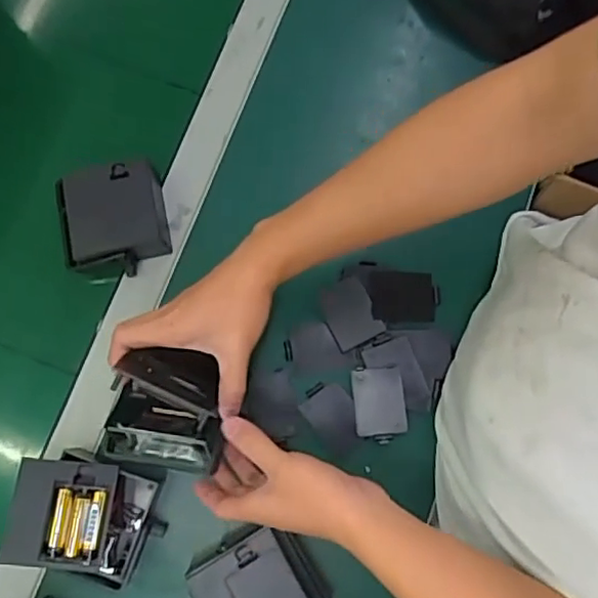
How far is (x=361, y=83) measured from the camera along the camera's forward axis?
65.1 cm

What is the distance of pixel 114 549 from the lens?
541mm

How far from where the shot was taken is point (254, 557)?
51.6cm

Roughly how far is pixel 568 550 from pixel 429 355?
0.929 ft

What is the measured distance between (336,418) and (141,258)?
234 mm

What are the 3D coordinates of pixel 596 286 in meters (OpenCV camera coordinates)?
(0.158, -0.007, 0.338)

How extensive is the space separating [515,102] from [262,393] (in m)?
0.329

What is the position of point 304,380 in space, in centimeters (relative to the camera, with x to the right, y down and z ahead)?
(0.5, 7.5, 58.7)

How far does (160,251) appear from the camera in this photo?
1.944 feet

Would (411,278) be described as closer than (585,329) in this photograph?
No

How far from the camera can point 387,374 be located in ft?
1.925

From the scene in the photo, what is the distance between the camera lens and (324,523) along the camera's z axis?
1.415 ft

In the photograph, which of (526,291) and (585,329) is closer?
(585,329)

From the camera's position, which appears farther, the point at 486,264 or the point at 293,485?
the point at 486,264

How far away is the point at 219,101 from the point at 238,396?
32.9 cm

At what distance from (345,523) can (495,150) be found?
0.850 ft

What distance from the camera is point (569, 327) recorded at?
34.6 cm

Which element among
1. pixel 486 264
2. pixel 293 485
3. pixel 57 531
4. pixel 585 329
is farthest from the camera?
pixel 486 264

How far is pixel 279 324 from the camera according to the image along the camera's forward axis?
0.590 meters

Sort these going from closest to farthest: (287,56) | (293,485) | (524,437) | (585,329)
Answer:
(585,329)
(524,437)
(293,485)
(287,56)

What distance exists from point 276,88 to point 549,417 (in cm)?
43.4

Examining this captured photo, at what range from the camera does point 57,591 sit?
55.0 cm

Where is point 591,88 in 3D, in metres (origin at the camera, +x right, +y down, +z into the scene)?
(0.165, -0.119, 0.359)
